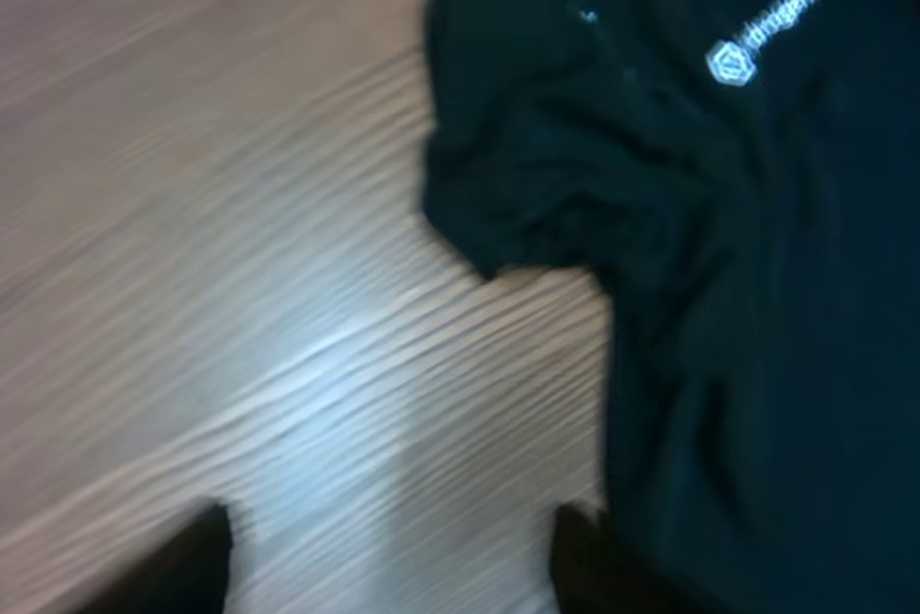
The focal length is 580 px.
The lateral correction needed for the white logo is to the right.
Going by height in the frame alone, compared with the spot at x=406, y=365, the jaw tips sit lower.
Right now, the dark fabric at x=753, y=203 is 11.9 in from the gripper tips.
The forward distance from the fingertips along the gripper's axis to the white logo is 11.1 in.
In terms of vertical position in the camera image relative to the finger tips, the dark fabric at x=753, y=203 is further up.
